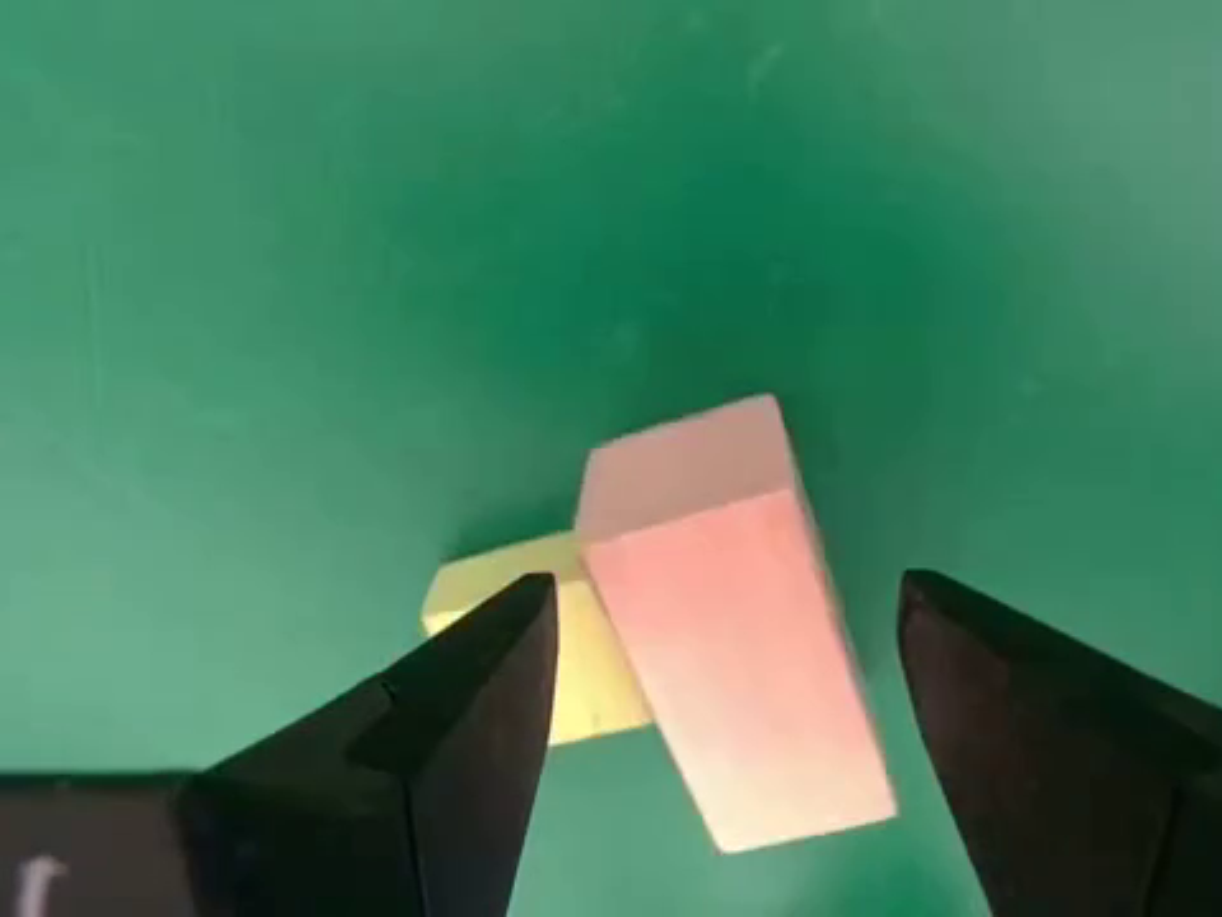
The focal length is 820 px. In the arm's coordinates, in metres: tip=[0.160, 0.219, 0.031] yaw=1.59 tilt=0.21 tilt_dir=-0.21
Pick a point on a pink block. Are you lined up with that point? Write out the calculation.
Pink block: pixel (724, 620)
Going straight down, the gripper lands at: (722, 600)
Error right in the picture ≈ 0.000 m
Error up in the picture ≈ 0.000 m
Picture right, in the arm's axes = (cos(yaw), sin(yaw)) = (cos(1.59), sin(1.59)) = (-0.019, 1.000)
Picture up, in the arm's axes = (-sin(yaw), cos(yaw)) = (-1.000, -0.019)
Move = error right × picture right + error up × picture up = 0.000 × (-0.019, 1.000) + 0.000 × (-1.000, -0.019) = (0.000, 0.000) m
Target = tip + move = (0.160, 0.219) + (0.000, 0.000) = (0.160, 0.219) m
Distance to move = √(0.000² + 0.000²) = 0.000 m
Lined up (within 0.02 m)? 0.000 < 0.02, so yes
